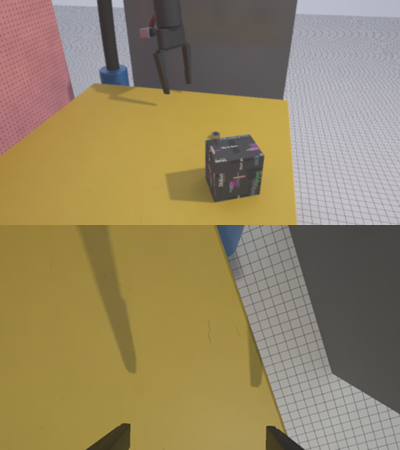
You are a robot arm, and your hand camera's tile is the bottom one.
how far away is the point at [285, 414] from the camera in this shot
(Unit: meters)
0.794 meters
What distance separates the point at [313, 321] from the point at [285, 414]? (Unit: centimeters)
36.3 centimeters
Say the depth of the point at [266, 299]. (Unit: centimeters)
73.3 centimeters
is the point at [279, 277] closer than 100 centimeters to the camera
yep
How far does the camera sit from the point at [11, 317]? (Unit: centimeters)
17.1 centimeters
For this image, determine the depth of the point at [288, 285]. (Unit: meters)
0.719 meters
